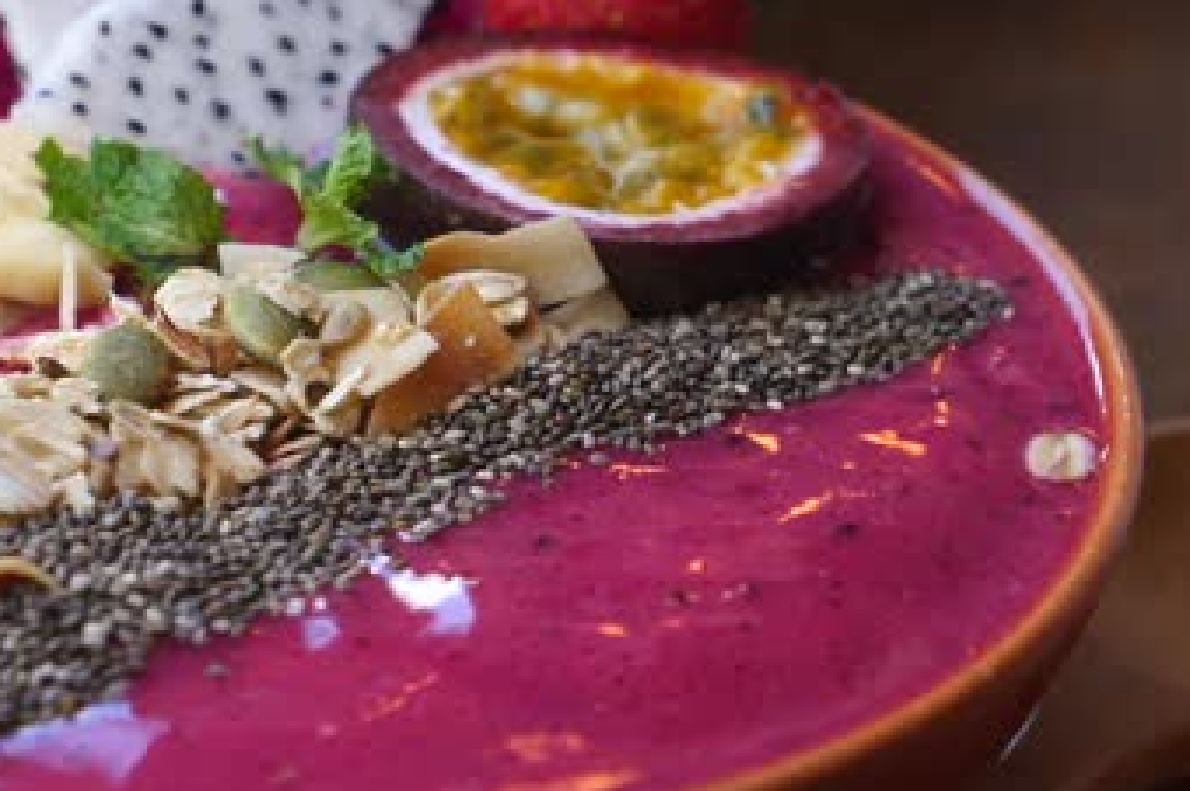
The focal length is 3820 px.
From the white dragon fruit slice at (x=232, y=47) to the passion fruit half at (x=624, y=159) it is 4.6 cm.
